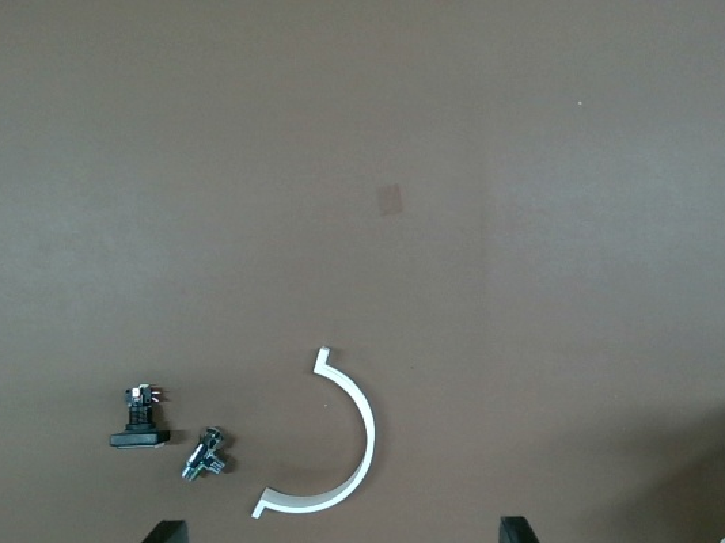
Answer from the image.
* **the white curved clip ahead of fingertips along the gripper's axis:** 0.382 m.
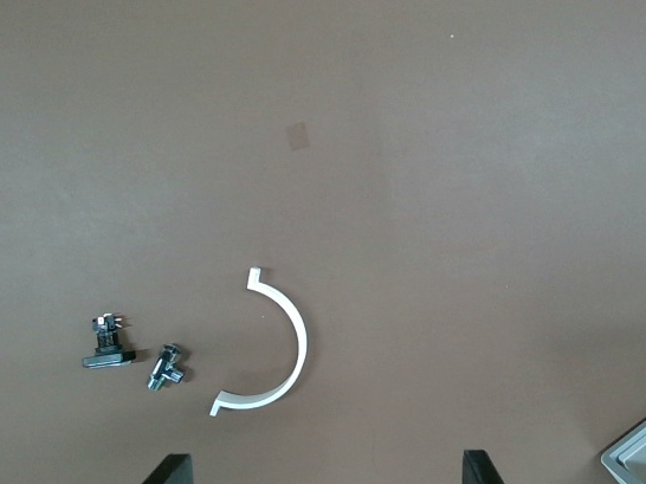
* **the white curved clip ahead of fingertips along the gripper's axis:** 0.406 m.
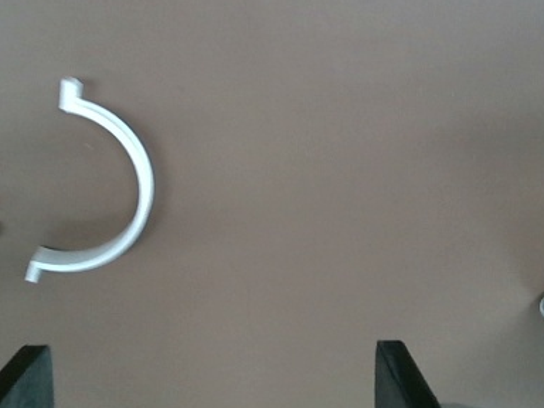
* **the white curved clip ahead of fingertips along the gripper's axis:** 0.343 m.
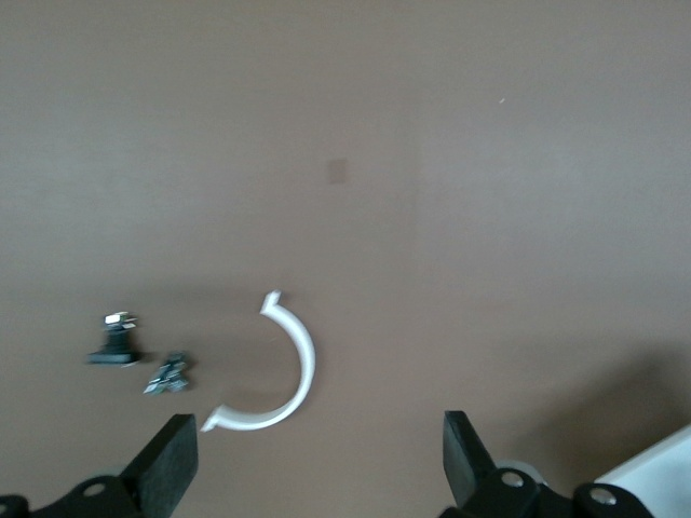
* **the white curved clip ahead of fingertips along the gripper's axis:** 0.349 m.
